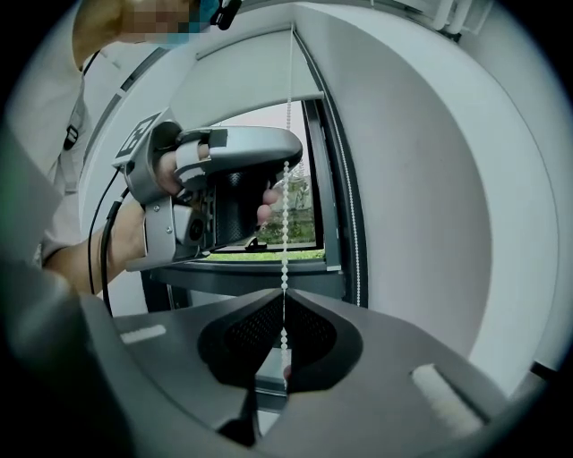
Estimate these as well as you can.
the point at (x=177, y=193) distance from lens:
0.10 metres.
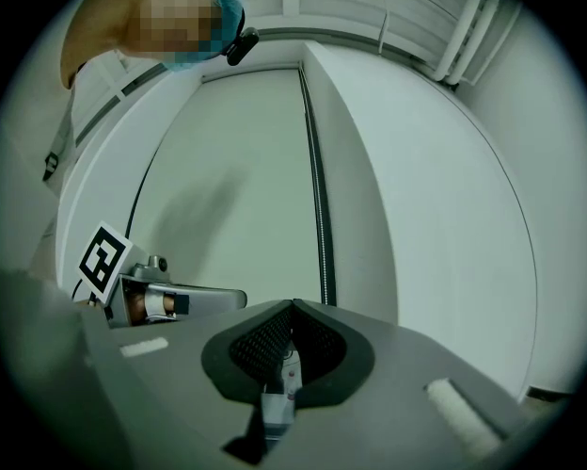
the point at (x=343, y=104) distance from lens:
0.19 metres.
